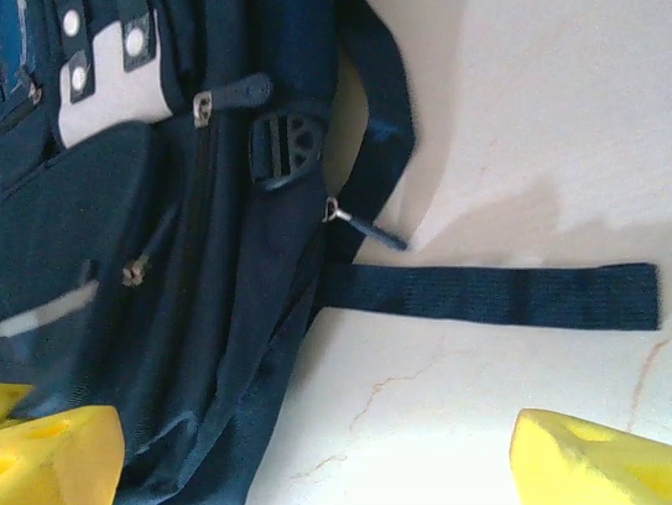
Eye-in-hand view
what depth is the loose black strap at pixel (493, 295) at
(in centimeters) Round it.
That's 21 cm.
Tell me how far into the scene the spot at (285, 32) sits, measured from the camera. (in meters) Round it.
Around 0.22 m.
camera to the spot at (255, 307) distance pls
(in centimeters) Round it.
Roughly 22 cm.
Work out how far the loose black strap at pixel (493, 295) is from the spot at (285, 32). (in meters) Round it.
Estimated: 0.15 m.
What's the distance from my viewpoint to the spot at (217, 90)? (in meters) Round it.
Maybe 0.22 m.
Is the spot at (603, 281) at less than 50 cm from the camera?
yes
